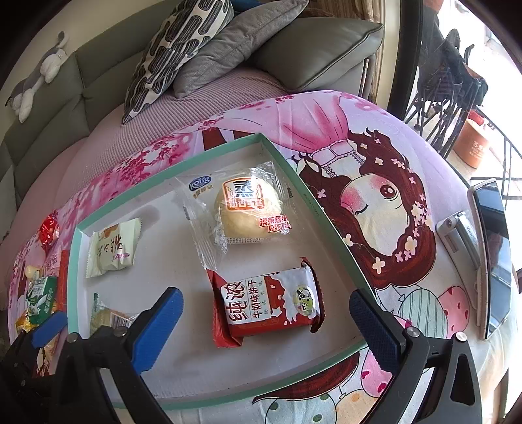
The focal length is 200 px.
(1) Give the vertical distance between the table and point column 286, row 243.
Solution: 0.000 metres
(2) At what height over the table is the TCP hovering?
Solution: 0.028 metres
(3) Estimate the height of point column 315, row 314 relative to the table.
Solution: 0.023 metres
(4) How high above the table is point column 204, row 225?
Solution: 0.037 metres
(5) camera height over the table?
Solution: 0.158 metres
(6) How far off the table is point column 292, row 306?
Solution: 0.024 metres
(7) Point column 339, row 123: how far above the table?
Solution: 0.000 metres
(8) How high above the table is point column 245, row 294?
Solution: 0.024 metres
